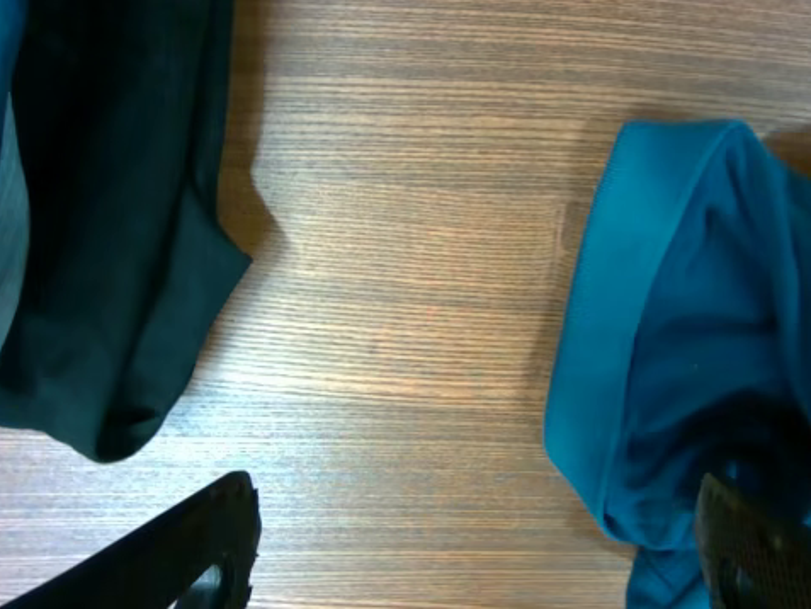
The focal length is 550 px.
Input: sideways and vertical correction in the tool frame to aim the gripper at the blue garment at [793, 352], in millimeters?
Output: You'd move 124 mm right and 41 mm down.
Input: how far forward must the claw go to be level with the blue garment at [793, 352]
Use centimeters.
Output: About 11.7 cm.
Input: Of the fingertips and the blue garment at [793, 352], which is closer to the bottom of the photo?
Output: The fingertips are closer to the bottom edge than the blue garment at [793, 352].
